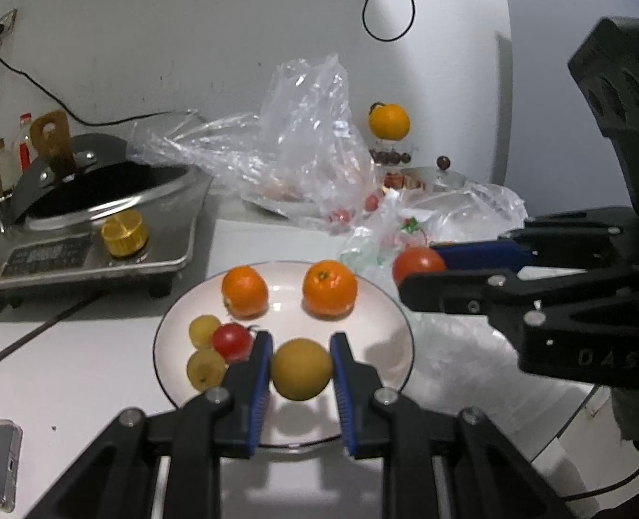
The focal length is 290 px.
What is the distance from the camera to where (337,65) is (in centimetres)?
39.0

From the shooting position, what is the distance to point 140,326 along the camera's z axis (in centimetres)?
21.8

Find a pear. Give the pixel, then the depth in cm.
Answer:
(301, 369), 9.7 cm

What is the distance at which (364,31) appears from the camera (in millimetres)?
570

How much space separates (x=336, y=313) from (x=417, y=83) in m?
0.76

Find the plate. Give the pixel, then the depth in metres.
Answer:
(400, 342), 0.187 metres

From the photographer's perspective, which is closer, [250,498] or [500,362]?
[250,498]

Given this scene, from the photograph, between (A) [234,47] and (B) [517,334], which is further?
(A) [234,47]

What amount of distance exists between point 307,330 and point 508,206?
1.098ft

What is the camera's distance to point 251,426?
0.221 ft

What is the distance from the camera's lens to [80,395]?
5.52 inches

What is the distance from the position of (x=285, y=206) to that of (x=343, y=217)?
0.289 feet

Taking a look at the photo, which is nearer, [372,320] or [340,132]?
[372,320]

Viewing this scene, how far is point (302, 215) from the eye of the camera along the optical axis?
0.42 meters

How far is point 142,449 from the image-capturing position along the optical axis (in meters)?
0.05

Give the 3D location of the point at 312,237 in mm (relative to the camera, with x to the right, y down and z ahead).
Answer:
(-10, -30, 396)

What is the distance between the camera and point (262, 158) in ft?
1.34

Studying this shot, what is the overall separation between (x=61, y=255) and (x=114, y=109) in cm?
49.0

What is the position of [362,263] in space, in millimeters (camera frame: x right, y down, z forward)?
(47, 5, 310)
